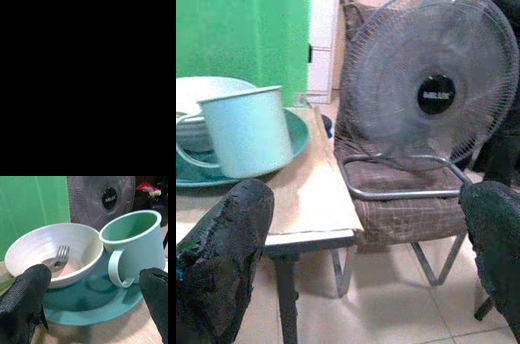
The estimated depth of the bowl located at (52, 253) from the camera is 278 mm.
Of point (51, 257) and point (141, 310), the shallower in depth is point (141, 310).
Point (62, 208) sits 372 mm from the camera.
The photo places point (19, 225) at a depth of 307 mm.
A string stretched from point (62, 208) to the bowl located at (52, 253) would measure 155 mm.
